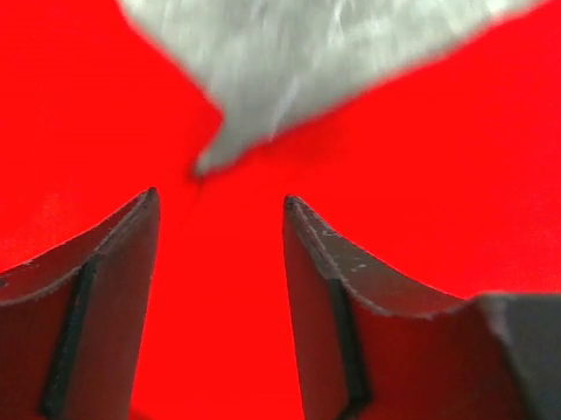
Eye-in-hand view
In this image, the red cloth at (467,170) sits on the gripper's right.
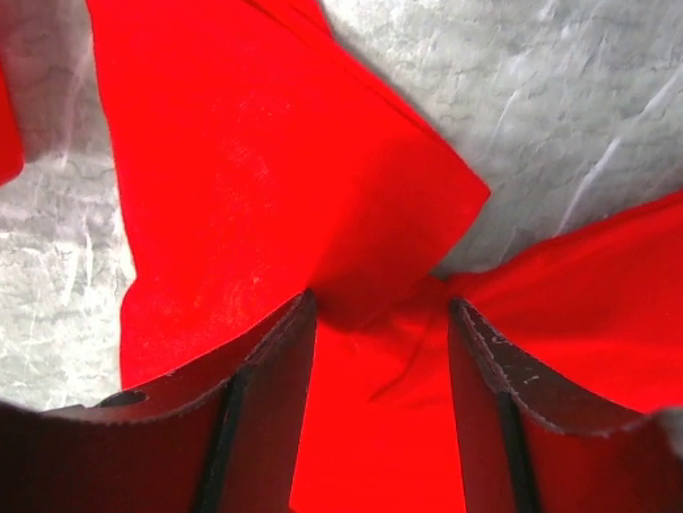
In this image, the red cloth at (279,174) sits on the gripper's left.
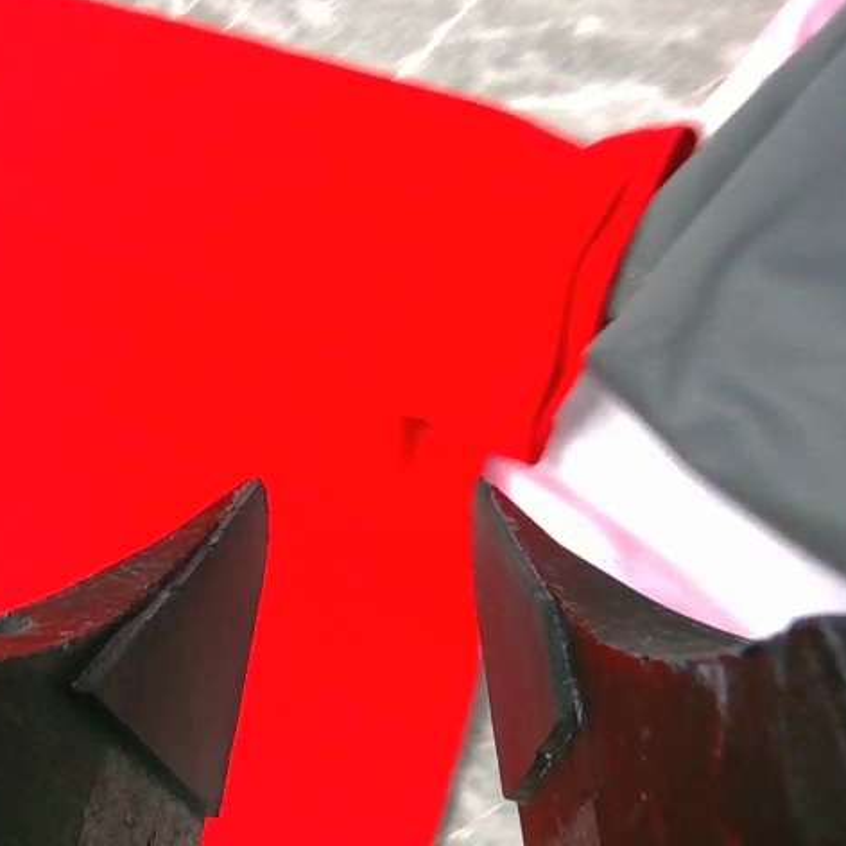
In this image, the red cloth at (167,264) sits on the gripper's left.
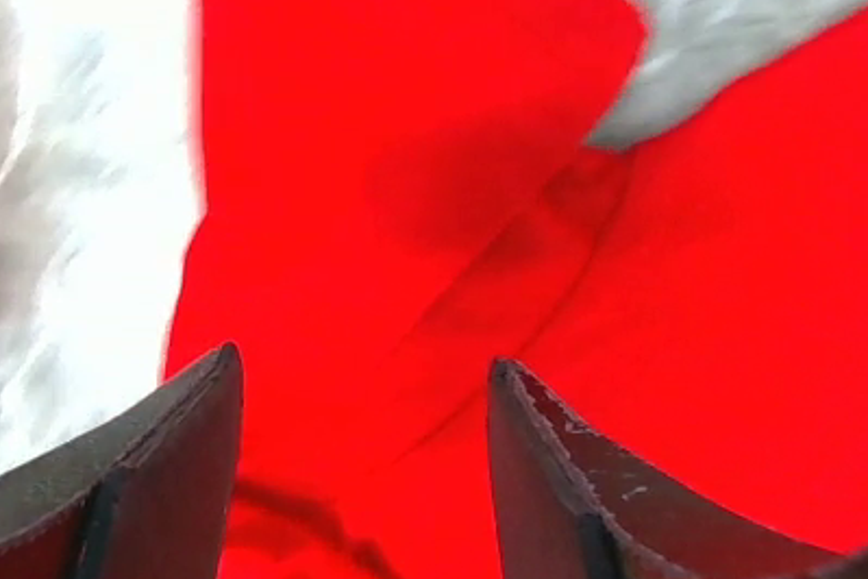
In this image, the red cloth at (819,299) sits on the gripper's right.
